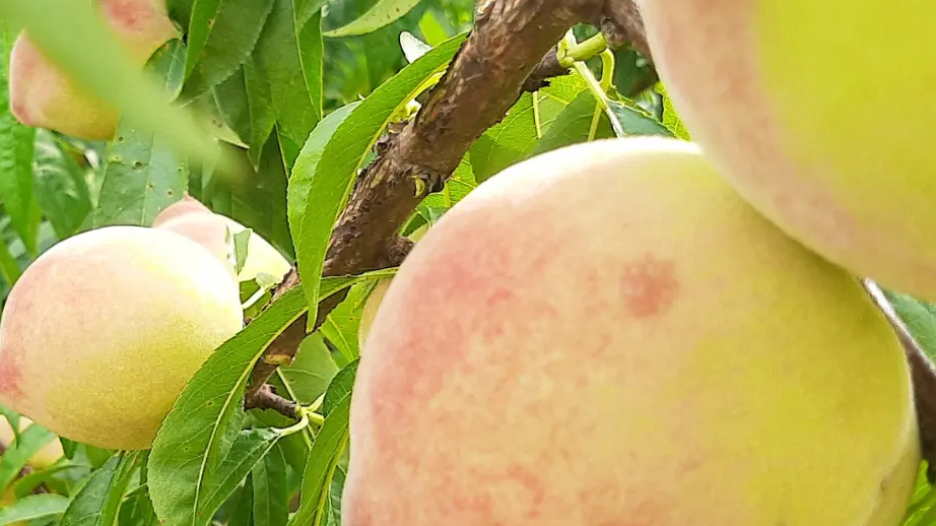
Along the optical axis, pixel (183, 486) is offset behind pixel (495, 317) by 11.9 centimeters.
Comparing pixel (796, 350) with pixel (818, 22), the object at greater depth is pixel (796, 350).
The camera is separated from the peach near (622, 424) by 20.7 centimeters.
Going straight from the peach near (622, 424) to pixel (183, 486) covers 14.7 centimeters.
